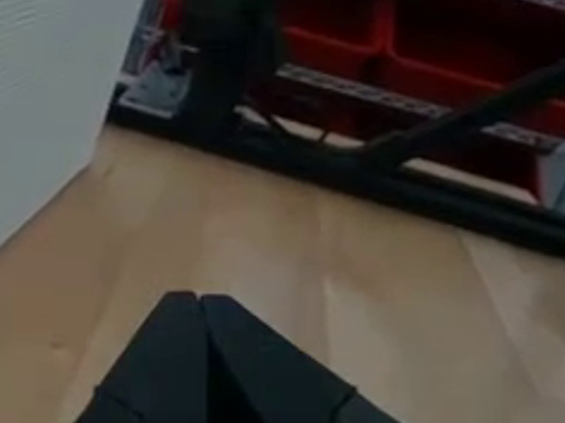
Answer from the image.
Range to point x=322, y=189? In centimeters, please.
70.4cm
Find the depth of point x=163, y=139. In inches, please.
27.4in
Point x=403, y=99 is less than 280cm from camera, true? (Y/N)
Y
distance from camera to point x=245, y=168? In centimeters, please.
69.5cm
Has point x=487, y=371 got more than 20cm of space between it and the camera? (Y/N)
Y
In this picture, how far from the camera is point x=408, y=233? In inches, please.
26.7in
